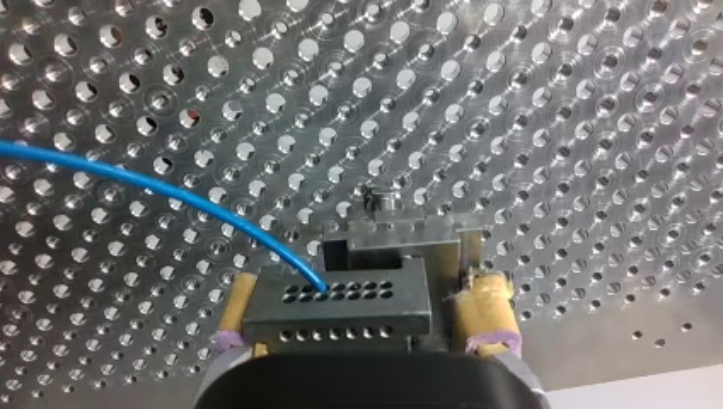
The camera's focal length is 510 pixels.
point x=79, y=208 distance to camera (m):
0.254
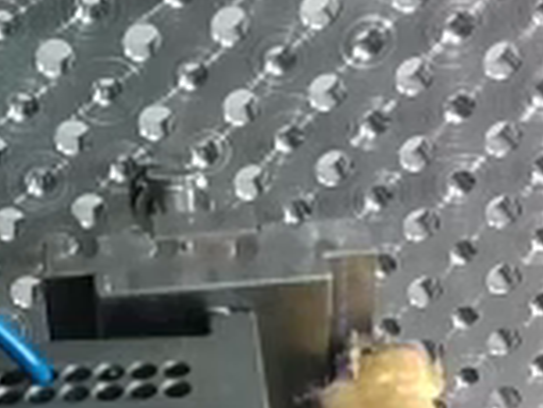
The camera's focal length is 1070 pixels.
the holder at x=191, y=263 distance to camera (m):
0.129
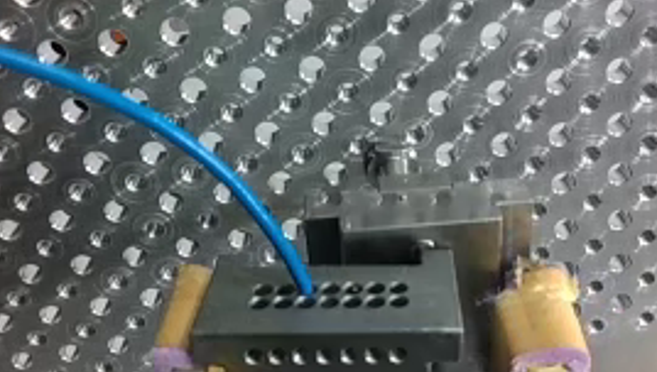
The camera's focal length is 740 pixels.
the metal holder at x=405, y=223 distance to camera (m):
0.127
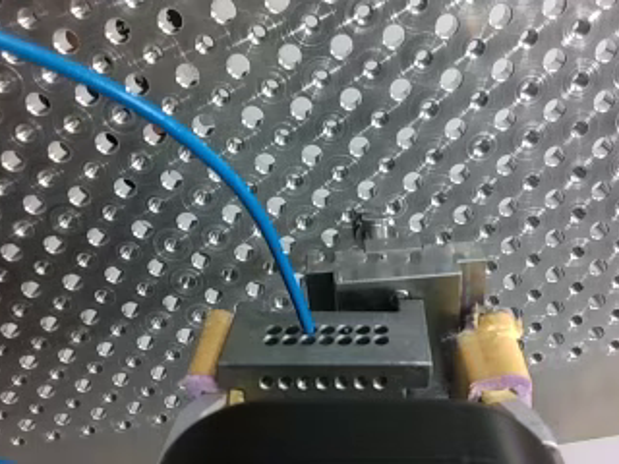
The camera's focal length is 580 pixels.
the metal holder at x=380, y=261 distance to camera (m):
0.126
